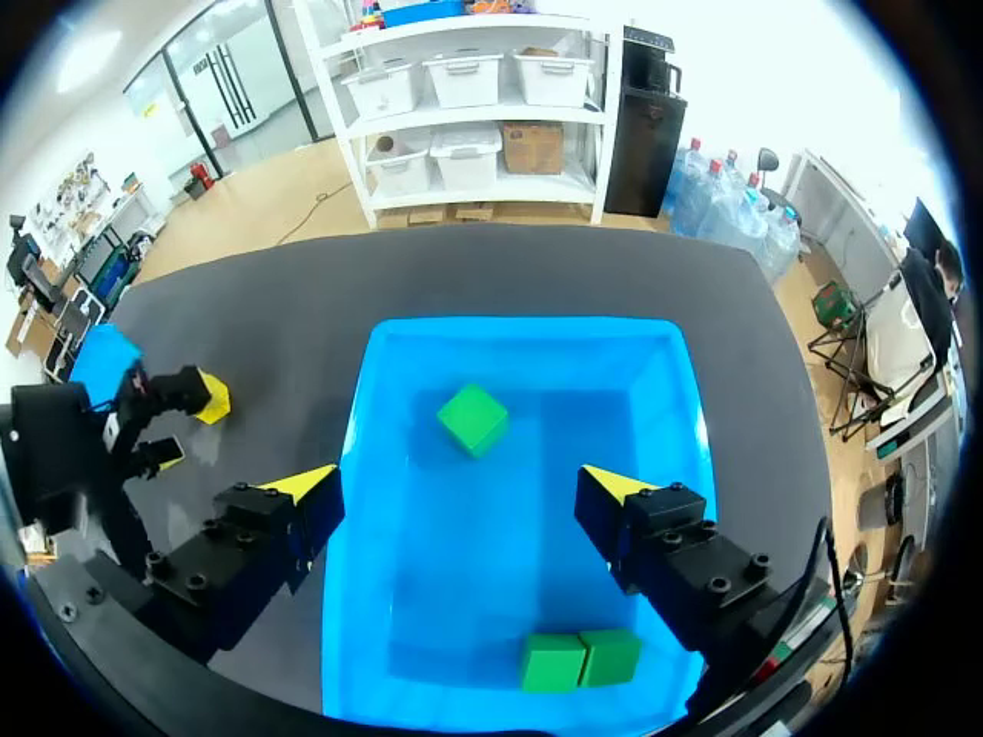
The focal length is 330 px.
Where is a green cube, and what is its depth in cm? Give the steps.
Pixel: (472, 415)
Edges: (453, 397), (495, 439)
Apparent size = √((495 - 453)² + (439 - 397)²) = 59 px
Actual size ≈ 3.5 cm
Distance = focal length · actual size / apparent size = 330 · 3.5 / 59 = 19.6 cm
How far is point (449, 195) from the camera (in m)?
1.322
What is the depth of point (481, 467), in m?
0.192
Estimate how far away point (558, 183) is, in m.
1.290
